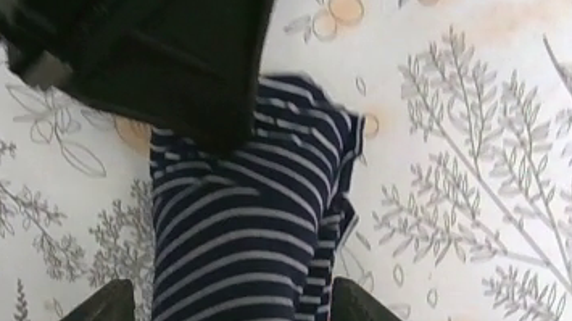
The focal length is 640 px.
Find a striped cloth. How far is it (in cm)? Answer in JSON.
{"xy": [253, 223], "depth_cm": 19.3}
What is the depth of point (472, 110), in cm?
22.9
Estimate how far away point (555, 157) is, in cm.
22.8
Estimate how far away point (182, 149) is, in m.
0.212
